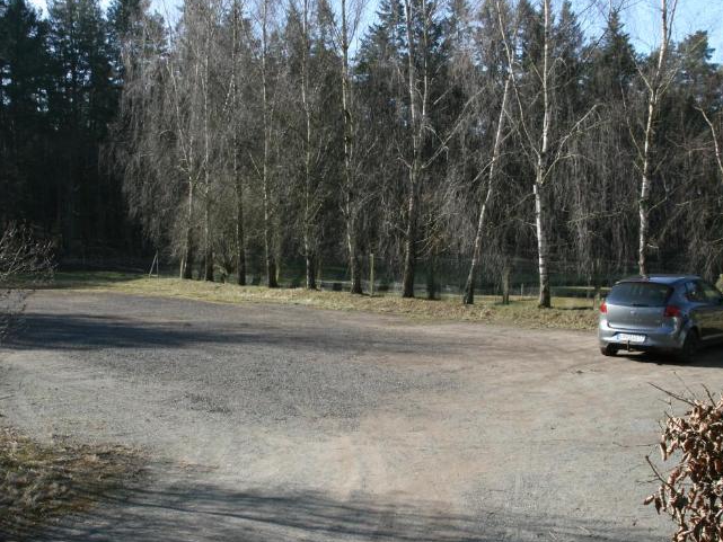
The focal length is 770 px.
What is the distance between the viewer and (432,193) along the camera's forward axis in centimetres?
2743

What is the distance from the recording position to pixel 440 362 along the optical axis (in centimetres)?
1488

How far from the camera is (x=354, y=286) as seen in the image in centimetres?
3043

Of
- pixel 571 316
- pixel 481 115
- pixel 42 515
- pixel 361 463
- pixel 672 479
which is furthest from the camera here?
pixel 481 115

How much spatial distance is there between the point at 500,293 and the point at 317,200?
919 centimetres

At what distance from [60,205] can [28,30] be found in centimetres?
1338

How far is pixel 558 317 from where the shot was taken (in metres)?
22.2

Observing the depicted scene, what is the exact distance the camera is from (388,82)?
29.0 meters

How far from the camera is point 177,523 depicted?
5884 millimetres

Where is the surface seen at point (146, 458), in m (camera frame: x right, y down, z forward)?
(-2.18, 1.89, 7.75)

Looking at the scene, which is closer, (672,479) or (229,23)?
(672,479)

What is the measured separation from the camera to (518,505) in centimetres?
647

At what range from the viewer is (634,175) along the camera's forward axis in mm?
28856

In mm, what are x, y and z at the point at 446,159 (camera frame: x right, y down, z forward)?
(3061, -4046, 27679)

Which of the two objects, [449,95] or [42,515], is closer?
[42,515]

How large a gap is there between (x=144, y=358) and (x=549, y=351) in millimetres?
8472

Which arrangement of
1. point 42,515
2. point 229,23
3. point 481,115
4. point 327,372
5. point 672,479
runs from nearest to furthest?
point 672,479 < point 42,515 < point 327,372 < point 481,115 < point 229,23

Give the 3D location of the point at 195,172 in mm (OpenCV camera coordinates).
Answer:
(-8002, -4743, 36897)

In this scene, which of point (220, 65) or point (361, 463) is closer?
point (361, 463)

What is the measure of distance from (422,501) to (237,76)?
30.4m

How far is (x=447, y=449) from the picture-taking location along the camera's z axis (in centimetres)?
835

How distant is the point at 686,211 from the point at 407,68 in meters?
11.1

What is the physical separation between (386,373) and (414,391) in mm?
1691
